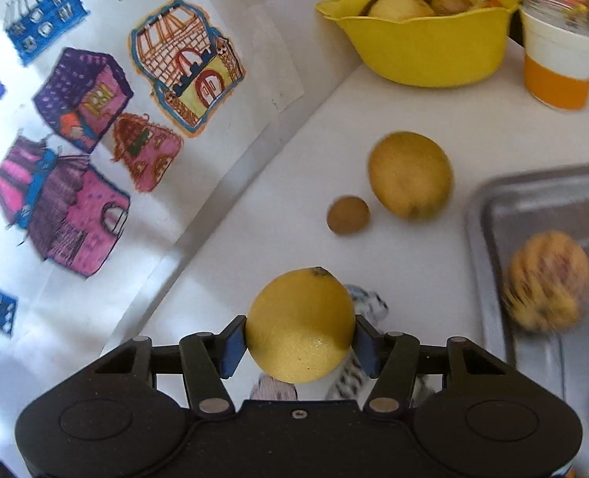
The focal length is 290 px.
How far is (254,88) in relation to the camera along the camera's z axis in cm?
22.7

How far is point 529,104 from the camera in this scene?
18.1 cm

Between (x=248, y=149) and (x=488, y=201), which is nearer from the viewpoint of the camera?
(x=488, y=201)

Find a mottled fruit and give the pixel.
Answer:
[548, 287]

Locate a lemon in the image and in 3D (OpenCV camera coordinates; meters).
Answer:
(300, 326), at (0.002, 0.035, 0.111)

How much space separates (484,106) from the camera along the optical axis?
7.96 inches

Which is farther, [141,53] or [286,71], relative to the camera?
[286,71]

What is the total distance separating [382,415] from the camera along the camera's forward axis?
0.167 feet

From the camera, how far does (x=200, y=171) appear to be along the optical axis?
0.216 metres

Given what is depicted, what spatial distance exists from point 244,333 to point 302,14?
0.294m

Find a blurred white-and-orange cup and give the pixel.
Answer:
(558, 62)

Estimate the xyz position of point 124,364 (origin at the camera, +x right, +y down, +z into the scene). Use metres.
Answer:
(-0.053, 0.038, 0.073)

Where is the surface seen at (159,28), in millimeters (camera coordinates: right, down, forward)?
(-95, -150, 147)

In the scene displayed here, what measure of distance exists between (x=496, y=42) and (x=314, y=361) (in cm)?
28.9

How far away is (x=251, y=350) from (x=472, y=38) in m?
0.270

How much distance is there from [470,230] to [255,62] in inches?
8.38

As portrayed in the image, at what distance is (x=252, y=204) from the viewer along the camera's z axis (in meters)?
0.247

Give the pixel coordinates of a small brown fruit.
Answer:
(349, 214)

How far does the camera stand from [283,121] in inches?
10.45

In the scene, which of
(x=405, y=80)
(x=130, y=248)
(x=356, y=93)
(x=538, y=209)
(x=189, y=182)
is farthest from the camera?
(x=356, y=93)

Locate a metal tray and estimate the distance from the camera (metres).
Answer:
[486,233], 0.145 metres

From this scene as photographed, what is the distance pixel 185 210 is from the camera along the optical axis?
216mm
